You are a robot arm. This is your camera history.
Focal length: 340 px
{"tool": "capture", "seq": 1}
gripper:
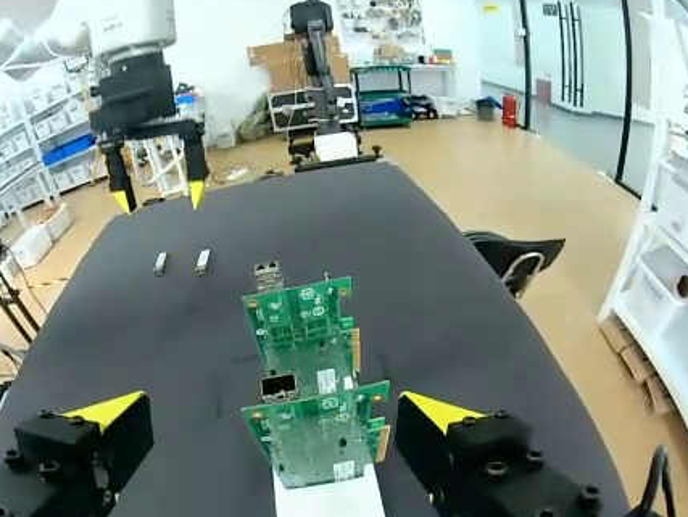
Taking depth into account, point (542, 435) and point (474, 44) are 4.6 metres apart.
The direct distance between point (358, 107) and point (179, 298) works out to 3.4 metres.
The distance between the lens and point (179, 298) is 0.4 metres.
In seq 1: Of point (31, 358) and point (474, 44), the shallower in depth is point (31, 358).
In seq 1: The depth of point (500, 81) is 3.6 metres.
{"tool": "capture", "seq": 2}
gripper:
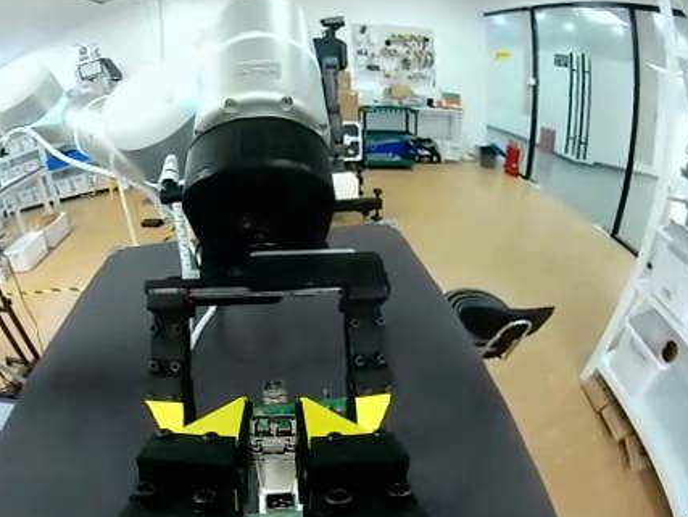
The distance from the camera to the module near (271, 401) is 0.2 metres.
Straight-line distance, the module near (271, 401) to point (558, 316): 1.9 metres.
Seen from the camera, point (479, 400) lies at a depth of 0.4 metres.
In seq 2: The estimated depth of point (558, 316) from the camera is 1.6 metres.
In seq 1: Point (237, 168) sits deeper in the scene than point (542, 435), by 2.5 metres.
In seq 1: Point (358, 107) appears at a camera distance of 3.3 metres.
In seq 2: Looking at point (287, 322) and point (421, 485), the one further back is point (287, 322).
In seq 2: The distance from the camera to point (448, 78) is 3.6 metres.
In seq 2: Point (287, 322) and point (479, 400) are 0.3 metres apart.
